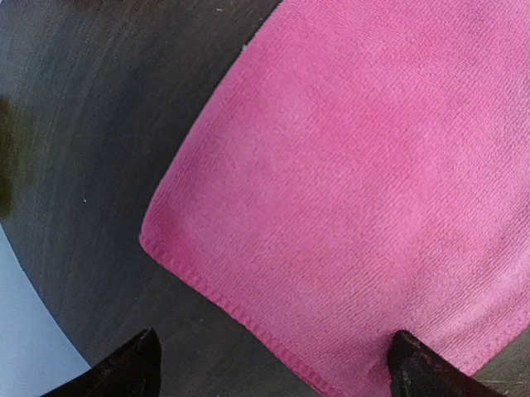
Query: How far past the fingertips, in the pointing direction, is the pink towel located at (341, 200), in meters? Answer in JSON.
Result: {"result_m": 0.020}
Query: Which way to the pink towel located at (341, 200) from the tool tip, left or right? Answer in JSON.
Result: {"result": "right"}
